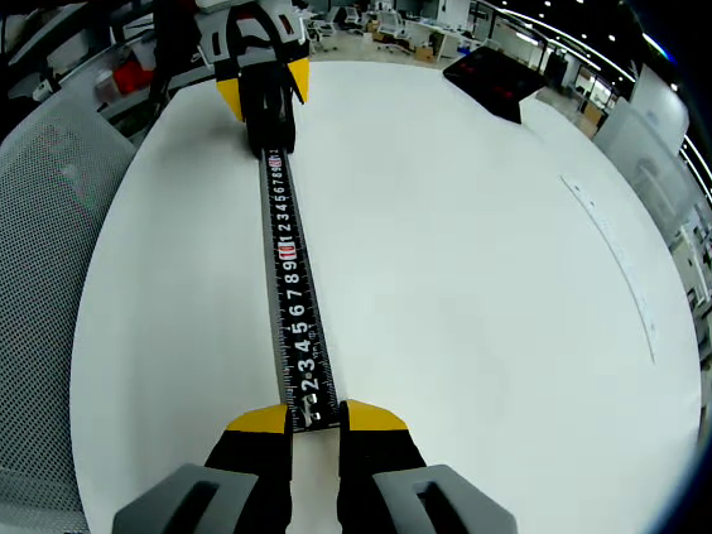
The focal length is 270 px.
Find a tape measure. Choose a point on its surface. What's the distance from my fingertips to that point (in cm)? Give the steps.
Where the fingertips would meet: pixel (325, 393), depth ≈ 12.5 cm
Tape measure: pixel (302, 351), depth ≈ 13.2 cm
Forward = object depth − fingertip depth = 13.2 − 12.5 = 0.7 cm
Right of the fingertips ≈ -1.2 cm
Down from the fingertips ≈ -2.1 cm
Total distance = √(forward² + right² + down²) = √(0.7² + (-1.2)² + (-2.1)²) = 2.5 cm
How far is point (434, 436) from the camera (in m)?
0.111
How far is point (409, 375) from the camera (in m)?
0.130
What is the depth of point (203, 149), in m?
0.256
